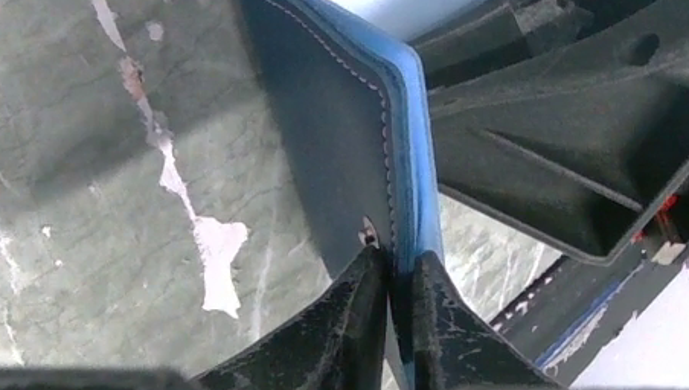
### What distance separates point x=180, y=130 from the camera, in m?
roughly 0.171 meters

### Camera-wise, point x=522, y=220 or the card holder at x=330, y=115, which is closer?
the card holder at x=330, y=115

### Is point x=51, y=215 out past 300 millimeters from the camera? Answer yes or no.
no

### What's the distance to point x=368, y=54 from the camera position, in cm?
roughly 12.1 centimeters

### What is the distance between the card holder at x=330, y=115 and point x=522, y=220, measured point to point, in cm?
roughly 6.3 centimeters

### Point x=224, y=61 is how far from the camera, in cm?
roughly 17.1 centimeters

